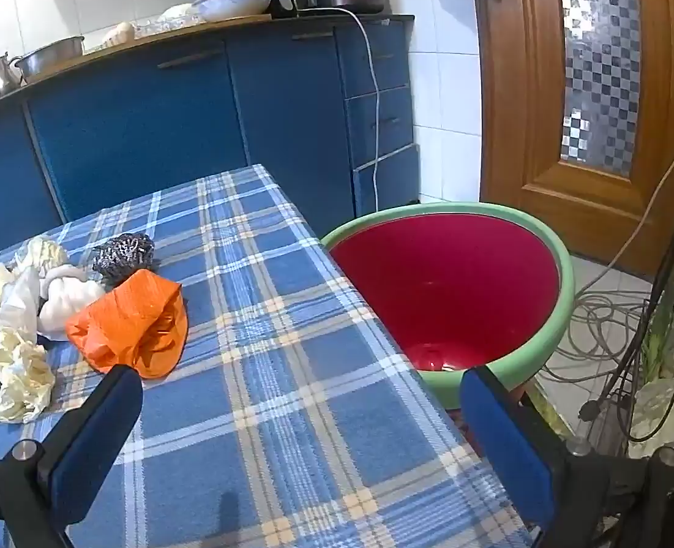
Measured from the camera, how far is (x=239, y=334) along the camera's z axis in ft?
0.79

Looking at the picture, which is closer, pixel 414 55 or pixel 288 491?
pixel 288 491

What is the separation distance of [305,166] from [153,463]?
3.203 feet

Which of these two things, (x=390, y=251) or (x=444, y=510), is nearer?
(x=444, y=510)

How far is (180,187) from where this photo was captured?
1.649 ft

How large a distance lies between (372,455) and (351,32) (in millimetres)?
1167

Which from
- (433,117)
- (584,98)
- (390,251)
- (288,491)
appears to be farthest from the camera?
(433,117)

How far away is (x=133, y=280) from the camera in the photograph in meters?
0.26

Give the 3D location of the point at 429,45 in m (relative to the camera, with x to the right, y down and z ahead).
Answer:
(0.355, -0.823, 1.161)

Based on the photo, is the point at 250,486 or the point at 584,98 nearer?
the point at 250,486

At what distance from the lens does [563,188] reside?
1.06 meters

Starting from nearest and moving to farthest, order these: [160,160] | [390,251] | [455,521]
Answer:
[455,521], [390,251], [160,160]

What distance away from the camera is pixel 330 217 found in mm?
1211

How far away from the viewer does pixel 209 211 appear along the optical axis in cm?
41.4

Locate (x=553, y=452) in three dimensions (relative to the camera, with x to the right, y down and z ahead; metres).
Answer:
(0.048, 0.039, 0.066)

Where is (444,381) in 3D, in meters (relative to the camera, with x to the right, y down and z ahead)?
(0.072, 0.071, 0.237)

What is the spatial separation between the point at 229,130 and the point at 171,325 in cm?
70.9

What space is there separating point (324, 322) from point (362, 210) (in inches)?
43.02

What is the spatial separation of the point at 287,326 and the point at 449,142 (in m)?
1.31

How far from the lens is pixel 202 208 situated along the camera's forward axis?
1.393ft

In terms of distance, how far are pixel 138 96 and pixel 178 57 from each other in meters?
0.13

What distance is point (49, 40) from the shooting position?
73.2 centimetres

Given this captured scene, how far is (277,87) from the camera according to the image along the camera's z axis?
0.88 metres
